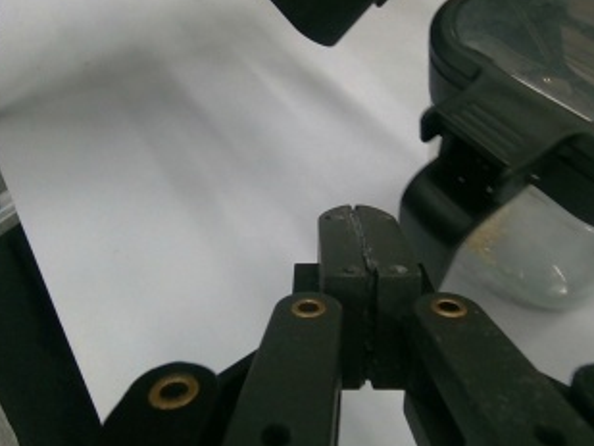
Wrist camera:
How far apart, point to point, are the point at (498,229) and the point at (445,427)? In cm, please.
11.7 cm
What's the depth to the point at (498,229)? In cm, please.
15.9 cm
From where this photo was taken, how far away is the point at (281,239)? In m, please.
0.185 m
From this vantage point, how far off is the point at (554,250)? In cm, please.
15.0 cm
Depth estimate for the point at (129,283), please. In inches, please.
7.7 in
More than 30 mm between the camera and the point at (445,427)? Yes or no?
Yes
